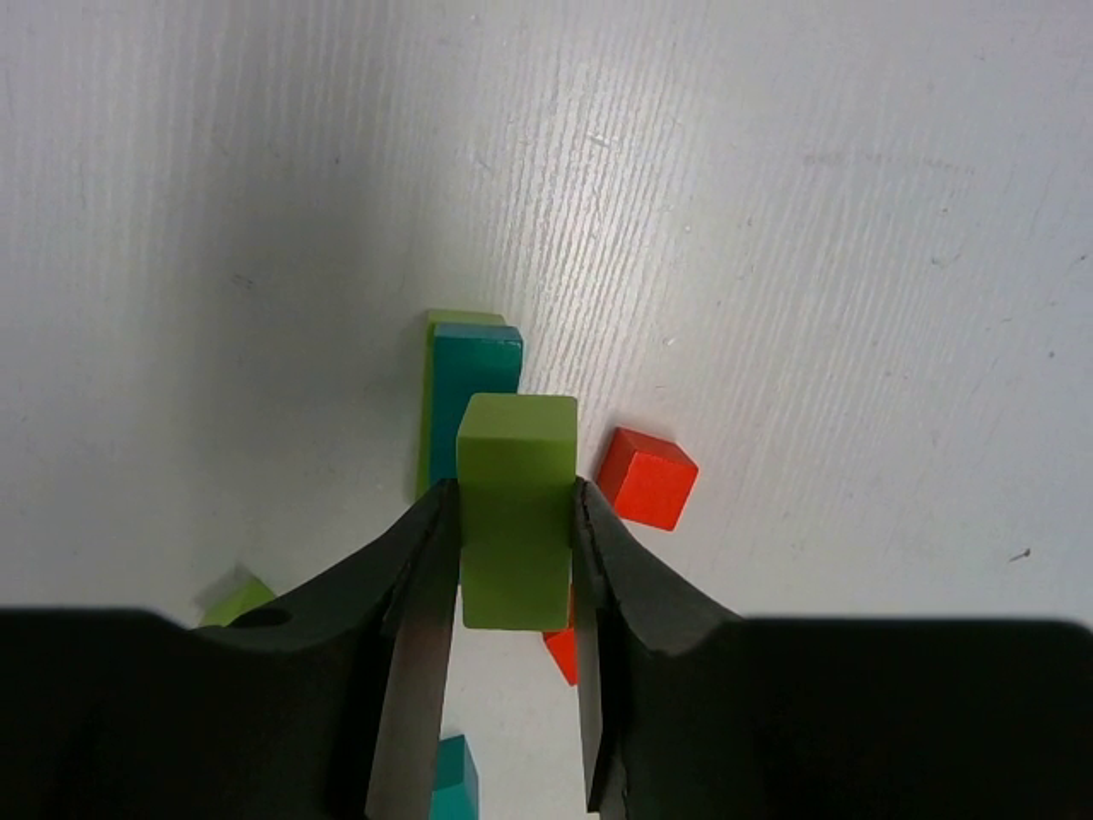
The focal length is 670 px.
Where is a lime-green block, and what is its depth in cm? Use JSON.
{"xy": [511, 503], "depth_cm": 14.1}
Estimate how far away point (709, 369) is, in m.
0.24
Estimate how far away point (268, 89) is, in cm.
19.8
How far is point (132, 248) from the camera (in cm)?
20.6
